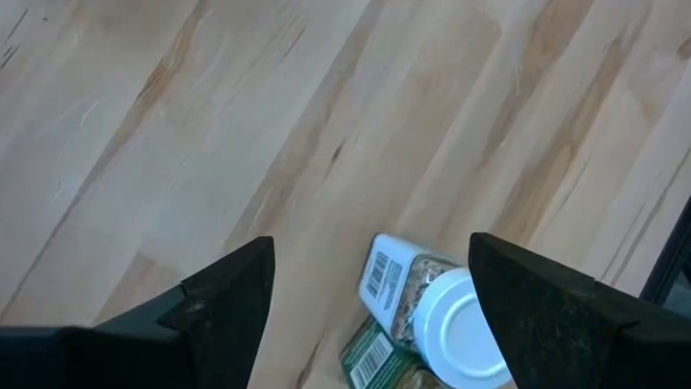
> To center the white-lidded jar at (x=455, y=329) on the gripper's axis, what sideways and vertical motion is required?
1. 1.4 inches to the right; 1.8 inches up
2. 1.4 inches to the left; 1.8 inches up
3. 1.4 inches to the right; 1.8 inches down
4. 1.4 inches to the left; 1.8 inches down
3
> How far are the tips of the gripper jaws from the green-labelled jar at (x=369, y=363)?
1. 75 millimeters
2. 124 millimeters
2
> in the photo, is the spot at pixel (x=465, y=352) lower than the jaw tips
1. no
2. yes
2
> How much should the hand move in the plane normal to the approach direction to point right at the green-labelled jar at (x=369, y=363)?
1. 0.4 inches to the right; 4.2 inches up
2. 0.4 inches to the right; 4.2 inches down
2
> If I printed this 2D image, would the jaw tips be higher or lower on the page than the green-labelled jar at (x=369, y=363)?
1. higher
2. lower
1
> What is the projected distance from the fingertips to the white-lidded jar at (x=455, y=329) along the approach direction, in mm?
20 millimeters.
